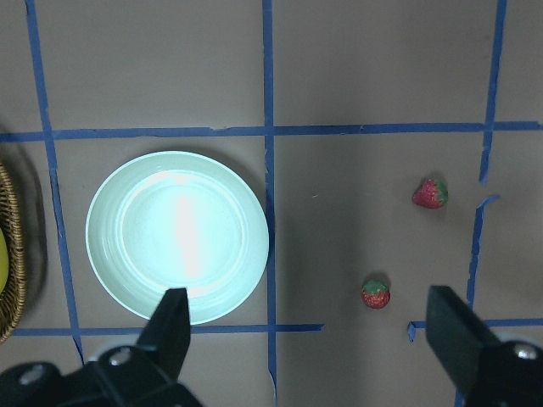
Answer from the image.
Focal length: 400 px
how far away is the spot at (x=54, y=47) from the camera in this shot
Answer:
408 millimetres
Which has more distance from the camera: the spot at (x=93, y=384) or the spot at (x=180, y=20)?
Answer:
the spot at (x=180, y=20)
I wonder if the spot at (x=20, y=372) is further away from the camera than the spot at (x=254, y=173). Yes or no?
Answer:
no
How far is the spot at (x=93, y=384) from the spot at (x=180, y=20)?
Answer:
389 millimetres
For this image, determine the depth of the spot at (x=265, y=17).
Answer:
403 millimetres
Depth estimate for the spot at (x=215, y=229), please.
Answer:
446 millimetres
